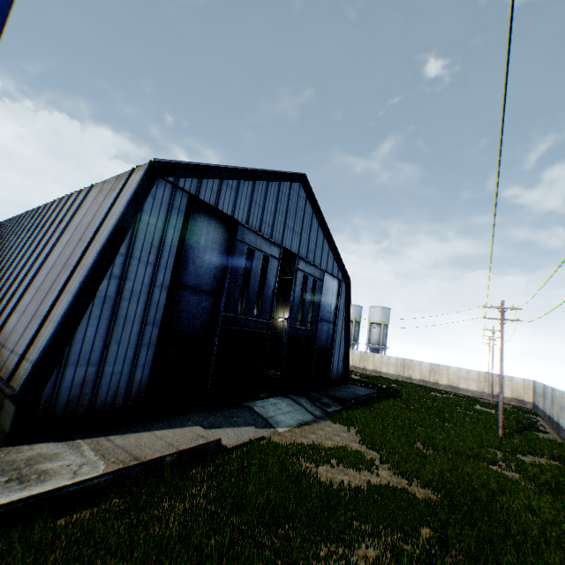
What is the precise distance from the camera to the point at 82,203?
14945 mm

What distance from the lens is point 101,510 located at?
7156mm

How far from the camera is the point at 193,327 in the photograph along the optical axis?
49.3 ft

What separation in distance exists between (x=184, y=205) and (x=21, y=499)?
11500 mm

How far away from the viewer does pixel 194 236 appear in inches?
588

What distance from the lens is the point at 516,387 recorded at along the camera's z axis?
3747cm

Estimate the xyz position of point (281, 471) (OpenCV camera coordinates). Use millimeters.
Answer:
(-47, 6782, 10117)

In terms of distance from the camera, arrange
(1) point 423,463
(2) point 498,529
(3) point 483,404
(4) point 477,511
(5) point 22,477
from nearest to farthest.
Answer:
1. (5) point 22,477
2. (2) point 498,529
3. (4) point 477,511
4. (1) point 423,463
5. (3) point 483,404

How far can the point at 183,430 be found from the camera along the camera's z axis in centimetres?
1170

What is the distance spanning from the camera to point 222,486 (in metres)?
8.98

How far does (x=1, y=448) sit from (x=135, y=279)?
21.5 ft

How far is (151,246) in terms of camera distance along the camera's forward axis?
41.0ft

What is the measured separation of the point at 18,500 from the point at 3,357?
22.9ft

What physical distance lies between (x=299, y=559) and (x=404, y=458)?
8.95 meters

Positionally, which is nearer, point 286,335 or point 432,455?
point 432,455

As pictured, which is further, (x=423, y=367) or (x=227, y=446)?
(x=423, y=367)

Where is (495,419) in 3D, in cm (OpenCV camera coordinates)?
(1882, 1212, 2494)

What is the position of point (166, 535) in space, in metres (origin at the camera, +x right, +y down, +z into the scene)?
(-2.72, 5.93, 6.62)

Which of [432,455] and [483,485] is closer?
[483,485]

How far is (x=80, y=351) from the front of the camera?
1038 cm

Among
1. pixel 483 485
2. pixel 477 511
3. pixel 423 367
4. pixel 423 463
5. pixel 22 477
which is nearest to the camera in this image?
pixel 22 477

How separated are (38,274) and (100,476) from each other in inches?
408

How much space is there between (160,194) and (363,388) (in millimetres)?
25955
